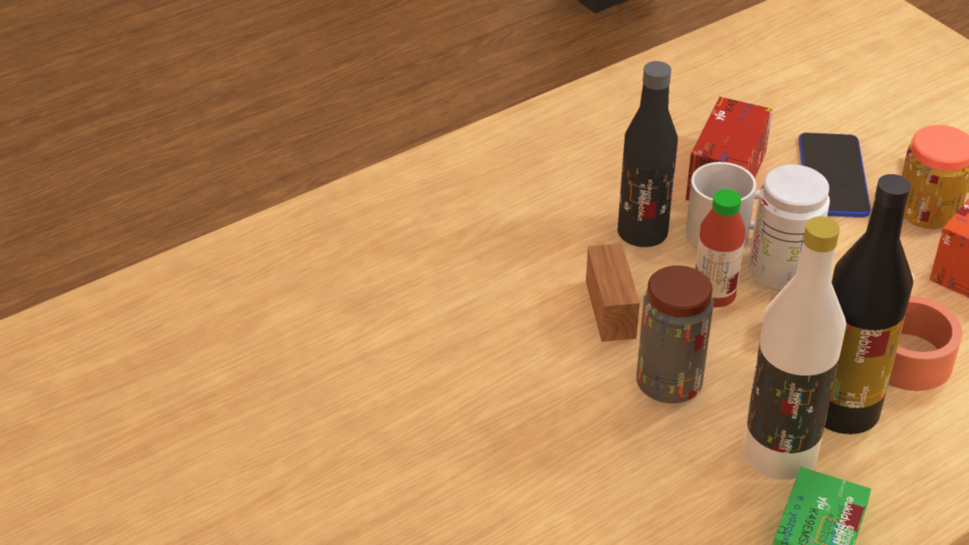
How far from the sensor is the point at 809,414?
60.15 inches

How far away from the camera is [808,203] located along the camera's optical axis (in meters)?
1.71

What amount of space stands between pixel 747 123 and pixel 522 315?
38.5cm

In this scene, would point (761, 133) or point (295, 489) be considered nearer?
point (295, 489)

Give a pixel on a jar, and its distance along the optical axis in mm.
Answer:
[936, 175], 1817 mm

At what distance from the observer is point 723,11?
3474 mm

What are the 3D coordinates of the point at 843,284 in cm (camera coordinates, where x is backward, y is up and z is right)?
(-152.3, -1.2, 34.5)

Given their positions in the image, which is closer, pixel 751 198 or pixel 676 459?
pixel 676 459

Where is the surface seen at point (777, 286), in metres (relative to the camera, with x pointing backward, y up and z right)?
(-1.786, -0.016, 0.330)

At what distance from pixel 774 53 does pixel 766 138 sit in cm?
24.0

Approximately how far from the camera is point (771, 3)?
2.24 meters

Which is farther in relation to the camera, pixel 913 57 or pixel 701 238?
pixel 913 57

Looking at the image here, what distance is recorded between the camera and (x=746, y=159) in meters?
1.86

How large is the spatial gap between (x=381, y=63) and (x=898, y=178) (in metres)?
1.99

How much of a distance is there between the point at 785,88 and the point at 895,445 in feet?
2.04

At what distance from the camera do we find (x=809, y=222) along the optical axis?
1421 mm

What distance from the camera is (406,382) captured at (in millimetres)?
1688

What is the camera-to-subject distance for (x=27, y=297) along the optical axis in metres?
2.79
